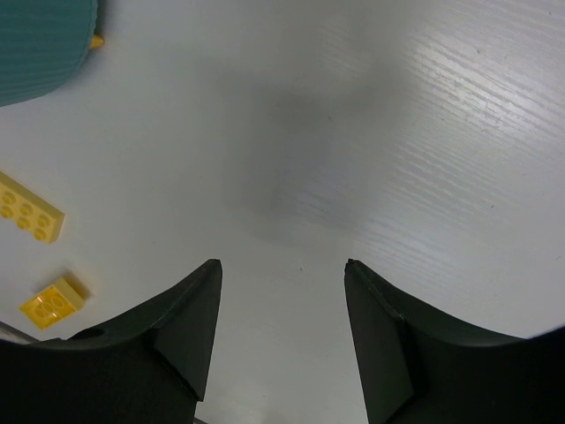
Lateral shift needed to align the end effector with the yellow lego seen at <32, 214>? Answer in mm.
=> Best guess: 203 millimetres left.
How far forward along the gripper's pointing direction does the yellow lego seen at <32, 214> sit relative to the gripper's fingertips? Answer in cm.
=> Around 10.3 centimetres to go.
